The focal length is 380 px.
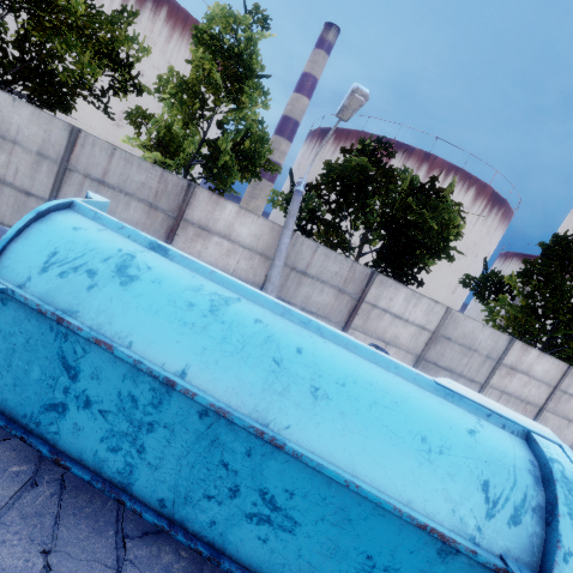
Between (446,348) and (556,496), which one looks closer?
(556,496)

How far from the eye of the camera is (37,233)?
3630mm

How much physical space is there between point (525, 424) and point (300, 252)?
771 centimetres

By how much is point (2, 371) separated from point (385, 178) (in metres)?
16.7

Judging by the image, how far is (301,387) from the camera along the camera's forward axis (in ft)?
10.8

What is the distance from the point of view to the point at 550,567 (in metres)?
2.83

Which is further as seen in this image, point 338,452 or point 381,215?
point 381,215

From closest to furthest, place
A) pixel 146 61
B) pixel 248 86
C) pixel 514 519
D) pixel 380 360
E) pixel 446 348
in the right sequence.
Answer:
pixel 514 519 → pixel 380 360 → pixel 446 348 → pixel 248 86 → pixel 146 61

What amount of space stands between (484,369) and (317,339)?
12.0 m

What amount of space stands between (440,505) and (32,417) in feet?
12.1

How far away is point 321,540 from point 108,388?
7.32 feet

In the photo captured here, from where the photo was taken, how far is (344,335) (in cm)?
404

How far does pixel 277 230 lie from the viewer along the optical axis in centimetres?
1062

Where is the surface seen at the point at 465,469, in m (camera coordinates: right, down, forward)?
(1.43, 1.48, 3.19)

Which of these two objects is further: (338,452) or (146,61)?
(146,61)

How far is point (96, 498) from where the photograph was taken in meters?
3.94

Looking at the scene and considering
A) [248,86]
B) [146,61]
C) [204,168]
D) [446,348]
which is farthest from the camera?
[146,61]

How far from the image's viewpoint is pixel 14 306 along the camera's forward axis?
3330 millimetres

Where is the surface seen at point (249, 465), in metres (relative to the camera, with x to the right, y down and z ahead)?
(-0.31, 1.51, 3.14)

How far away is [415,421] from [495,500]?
2.56 feet

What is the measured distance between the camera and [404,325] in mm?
12400

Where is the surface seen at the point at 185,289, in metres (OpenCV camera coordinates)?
(-1.01, 0.03, 3.70)

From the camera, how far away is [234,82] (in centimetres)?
1473
